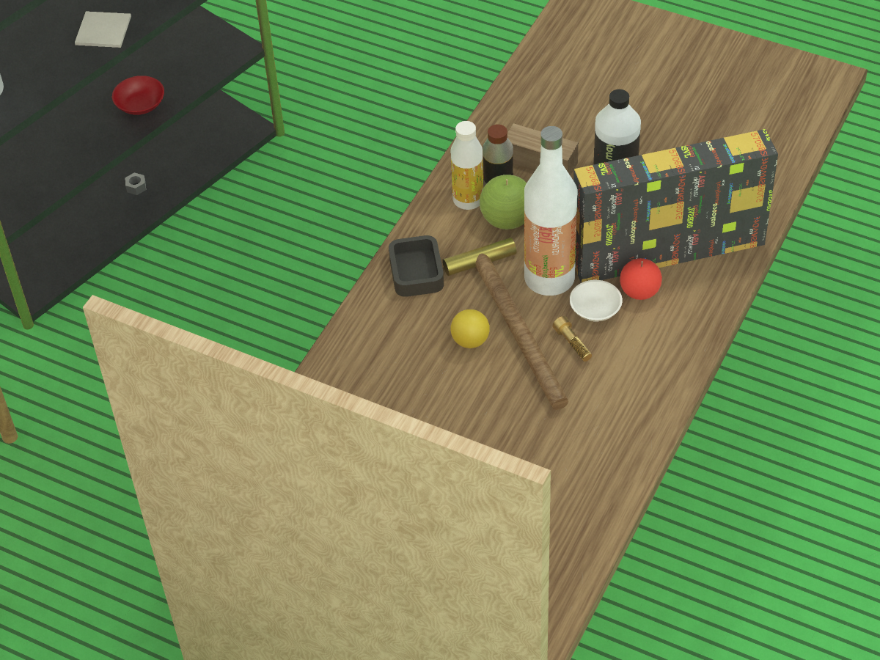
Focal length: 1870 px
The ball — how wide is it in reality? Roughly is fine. 5cm
